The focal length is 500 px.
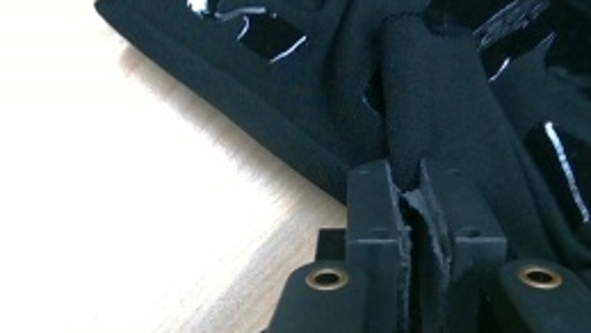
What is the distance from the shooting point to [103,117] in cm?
13.4

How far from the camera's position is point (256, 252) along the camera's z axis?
0.122m

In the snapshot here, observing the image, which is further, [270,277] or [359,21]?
[359,21]

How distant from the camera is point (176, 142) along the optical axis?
128 mm

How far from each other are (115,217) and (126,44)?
0.042m

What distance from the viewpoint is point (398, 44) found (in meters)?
0.145

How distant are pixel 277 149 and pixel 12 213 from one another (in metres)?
0.062

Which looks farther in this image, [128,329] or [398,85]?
[398,85]

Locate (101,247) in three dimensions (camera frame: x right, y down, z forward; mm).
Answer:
(-44, 19, 121)

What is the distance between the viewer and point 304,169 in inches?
4.54

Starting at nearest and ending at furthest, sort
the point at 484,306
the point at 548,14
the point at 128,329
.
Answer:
1. the point at 484,306
2. the point at 128,329
3. the point at 548,14

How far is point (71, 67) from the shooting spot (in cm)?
13.9

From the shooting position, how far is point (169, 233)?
12.3 cm

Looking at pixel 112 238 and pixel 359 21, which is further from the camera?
pixel 359 21

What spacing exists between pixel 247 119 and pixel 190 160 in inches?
0.83

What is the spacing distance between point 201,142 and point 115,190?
0.025m

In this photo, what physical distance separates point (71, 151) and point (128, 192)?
0.68 inches

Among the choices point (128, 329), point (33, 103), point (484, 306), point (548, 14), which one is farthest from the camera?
point (548, 14)

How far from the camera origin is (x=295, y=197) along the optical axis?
0.115 metres

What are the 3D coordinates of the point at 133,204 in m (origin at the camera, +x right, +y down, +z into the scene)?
(-0.038, 0.009, 0.125)

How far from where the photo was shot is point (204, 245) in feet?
0.401

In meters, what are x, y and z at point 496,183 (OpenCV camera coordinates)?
(0.054, 0.004, 0.127)

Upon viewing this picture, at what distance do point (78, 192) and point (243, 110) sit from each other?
0.044 m
